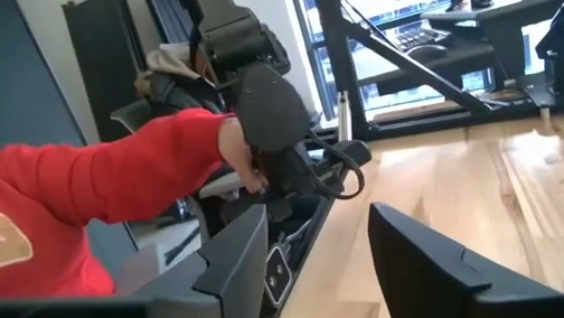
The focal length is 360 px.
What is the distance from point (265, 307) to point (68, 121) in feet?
6.784

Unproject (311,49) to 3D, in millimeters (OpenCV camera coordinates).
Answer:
(293, -1070, 3522)

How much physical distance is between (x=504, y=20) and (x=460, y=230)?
729 mm

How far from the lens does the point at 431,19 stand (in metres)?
1.259

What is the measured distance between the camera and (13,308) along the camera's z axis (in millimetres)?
35

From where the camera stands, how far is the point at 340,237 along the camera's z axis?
1.436 feet

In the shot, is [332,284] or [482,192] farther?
[482,192]

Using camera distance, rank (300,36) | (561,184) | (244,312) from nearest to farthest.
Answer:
(244,312), (561,184), (300,36)

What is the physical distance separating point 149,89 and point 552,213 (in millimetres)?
1076

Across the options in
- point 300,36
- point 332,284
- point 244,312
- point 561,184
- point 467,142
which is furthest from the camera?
point 300,36

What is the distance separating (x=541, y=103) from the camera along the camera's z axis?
0.567m

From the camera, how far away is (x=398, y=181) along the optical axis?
0.526m

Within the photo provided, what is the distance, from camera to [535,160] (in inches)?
18.11

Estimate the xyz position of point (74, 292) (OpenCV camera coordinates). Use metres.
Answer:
(-0.278, 0.179, 0.488)

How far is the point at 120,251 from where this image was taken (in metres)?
2.132

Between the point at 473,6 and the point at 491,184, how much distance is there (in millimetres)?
743

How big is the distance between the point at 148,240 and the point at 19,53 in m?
1.395

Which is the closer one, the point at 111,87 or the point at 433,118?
the point at 433,118

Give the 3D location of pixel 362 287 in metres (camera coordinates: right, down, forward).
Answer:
(0.078, 0.124, 0.350)

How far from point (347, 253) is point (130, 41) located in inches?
113.18

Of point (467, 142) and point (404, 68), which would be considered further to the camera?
point (404, 68)

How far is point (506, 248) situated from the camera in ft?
1.107

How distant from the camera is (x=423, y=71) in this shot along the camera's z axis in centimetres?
62.5
